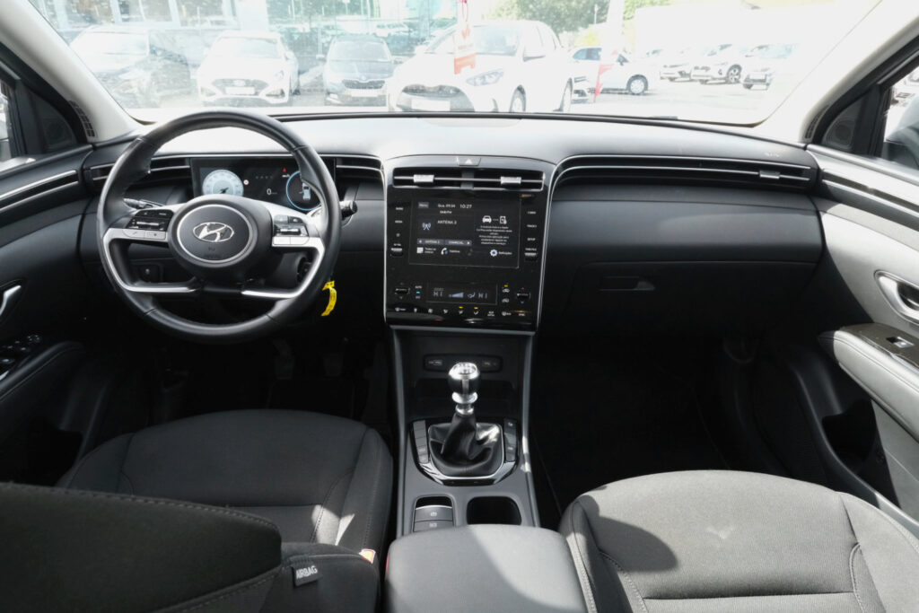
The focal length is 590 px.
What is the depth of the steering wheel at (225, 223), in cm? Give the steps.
Edges: (96, 214), (353, 212)
True size ≈ 40.5 cm
Size in pixels = √((353 - 96)² + (214 - 212)²) = 257 px
Depth = focal length × true size / size in pixels = 590 × 40.5 / 257 = 93.0 cm
